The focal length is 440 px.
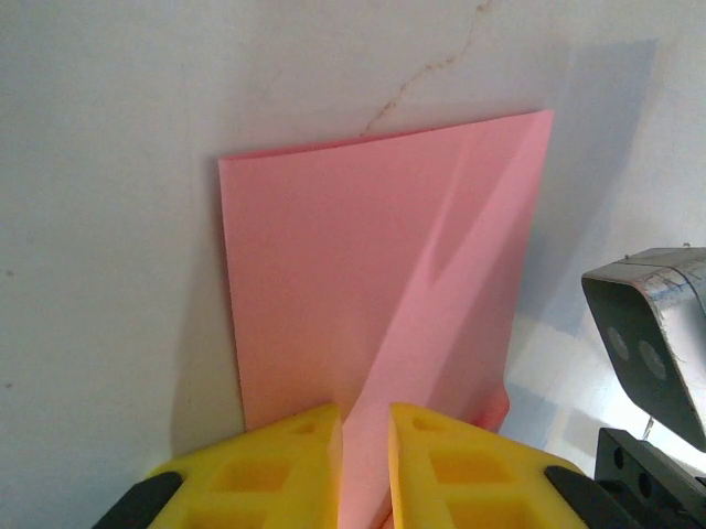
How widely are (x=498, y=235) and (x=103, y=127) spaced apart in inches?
3.84

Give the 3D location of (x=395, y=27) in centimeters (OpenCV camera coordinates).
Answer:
(0.7, -3.9, 7.2)

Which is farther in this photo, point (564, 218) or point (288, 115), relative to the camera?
point (564, 218)

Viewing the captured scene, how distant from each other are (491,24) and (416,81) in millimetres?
26

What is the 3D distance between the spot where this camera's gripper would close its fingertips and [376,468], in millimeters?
25

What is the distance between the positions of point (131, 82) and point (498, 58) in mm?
77

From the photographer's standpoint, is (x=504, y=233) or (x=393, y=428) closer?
(x=393, y=428)

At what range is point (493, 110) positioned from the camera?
0.324 ft

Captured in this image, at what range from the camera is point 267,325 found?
0.072m

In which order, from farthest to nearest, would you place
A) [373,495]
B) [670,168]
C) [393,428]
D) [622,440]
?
[670,168] > [622,440] > [373,495] > [393,428]

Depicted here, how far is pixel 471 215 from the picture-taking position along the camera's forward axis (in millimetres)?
105

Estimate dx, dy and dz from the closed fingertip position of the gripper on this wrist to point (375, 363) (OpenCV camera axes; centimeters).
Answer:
(0.3, -1.3, 0.3)

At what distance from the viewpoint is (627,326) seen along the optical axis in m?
0.118

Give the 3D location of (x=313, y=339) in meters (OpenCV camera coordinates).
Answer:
(-0.007, 0.014, 0.080)

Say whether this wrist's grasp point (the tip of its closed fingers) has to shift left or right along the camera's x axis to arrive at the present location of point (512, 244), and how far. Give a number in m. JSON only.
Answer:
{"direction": "right", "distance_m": 0.044}

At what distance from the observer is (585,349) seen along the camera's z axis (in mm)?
221

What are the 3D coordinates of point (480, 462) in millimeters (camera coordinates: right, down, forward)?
(21, 32, 70)

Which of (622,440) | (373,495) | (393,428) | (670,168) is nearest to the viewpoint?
(393,428)

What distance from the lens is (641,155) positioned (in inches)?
7.45

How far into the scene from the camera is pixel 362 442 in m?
0.102

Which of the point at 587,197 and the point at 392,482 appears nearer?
the point at 392,482

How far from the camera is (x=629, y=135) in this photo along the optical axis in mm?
169

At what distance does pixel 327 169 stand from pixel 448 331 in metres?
0.062

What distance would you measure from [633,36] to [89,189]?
0.169m

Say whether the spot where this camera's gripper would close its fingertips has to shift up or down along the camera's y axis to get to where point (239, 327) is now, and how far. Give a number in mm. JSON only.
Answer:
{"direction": "up", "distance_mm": 25}

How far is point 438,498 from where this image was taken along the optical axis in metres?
0.057

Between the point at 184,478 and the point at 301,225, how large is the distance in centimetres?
4.1
